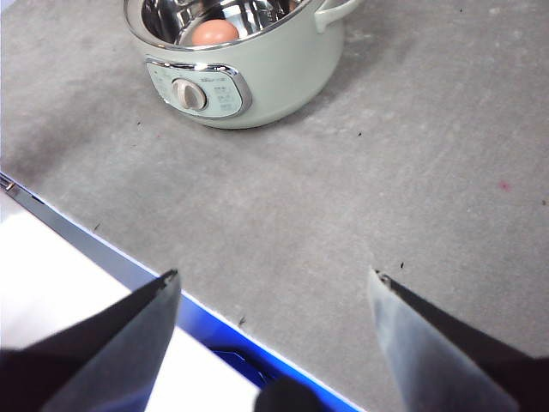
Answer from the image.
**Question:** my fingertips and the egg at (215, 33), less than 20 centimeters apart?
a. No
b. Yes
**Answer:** a. No

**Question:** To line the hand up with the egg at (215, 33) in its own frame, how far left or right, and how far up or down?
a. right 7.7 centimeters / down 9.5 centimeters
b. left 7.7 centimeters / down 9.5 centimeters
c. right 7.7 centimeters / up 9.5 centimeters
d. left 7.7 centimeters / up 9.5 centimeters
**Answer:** d. left 7.7 centimeters / up 9.5 centimeters

